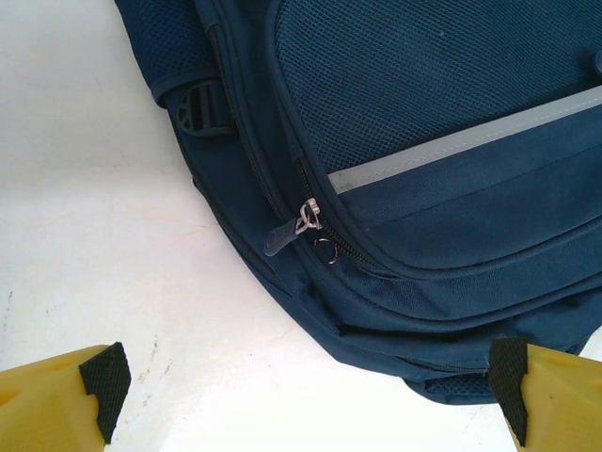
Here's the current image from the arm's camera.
Operator: For this image, determine the depth of the student bag near (423,94). A rough figure will do.
Robot: 17 centimetres.
Operator: For this image, determine the depth of the spot at pixel (492,64). A rough figure will do.
Robot: 18 centimetres.
Operator: For this image, determine the depth of the spot at pixel (169,74). A rough figure will do.
Robot: 21 centimetres.
Operator: For this image, determine the depth of the spot at pixel (255,234). A rough figure will do.
Robot: 21 centimetres.
Operator: For this image, determine the depth of the spot at pixel (235,53). A rough figure will do.
Robot: 18 centimetres.
Operator: For this image, determine the depth of the spot at pixel (354,229). A rough figure will do.
Robot: 15 centimetres.
